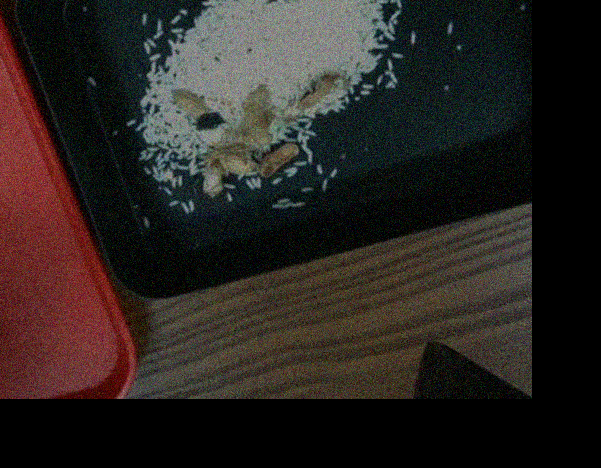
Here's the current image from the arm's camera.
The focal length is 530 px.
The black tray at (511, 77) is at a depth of 294 mm.
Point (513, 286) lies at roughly 329 mm from the camera.
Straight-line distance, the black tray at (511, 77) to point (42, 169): 268 mm.
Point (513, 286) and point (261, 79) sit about 190 mm from each other.
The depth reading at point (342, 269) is 326 mm.
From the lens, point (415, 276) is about 327 mm away.
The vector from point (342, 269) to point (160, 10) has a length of 183 mm.
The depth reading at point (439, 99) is 296 mm.
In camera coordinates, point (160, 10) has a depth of 281 mm.
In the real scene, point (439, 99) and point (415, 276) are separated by 104 mm, point to point.
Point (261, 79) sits 288 mm from the camera.
